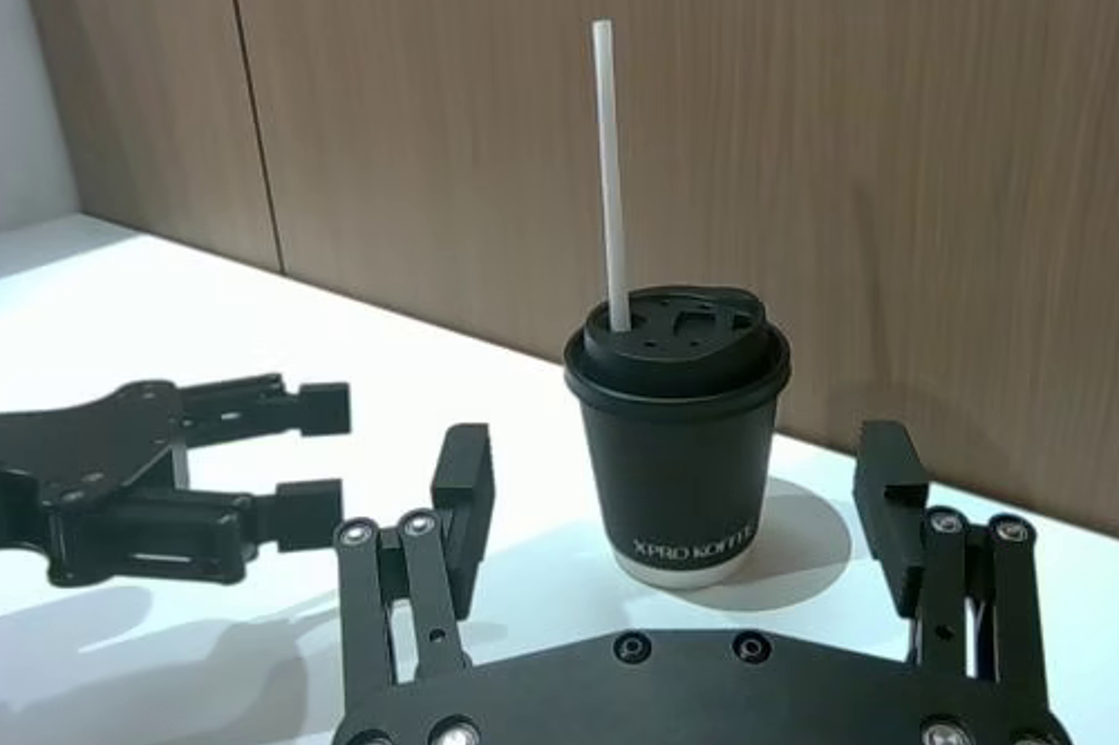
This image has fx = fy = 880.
1. What is the length of the cup at its widest or tallest, whichever is longer?
~0.123 m
2. narrower than 0.1 m, the cup?
Yep
3. please estimate depth for the cup
~0.320 m
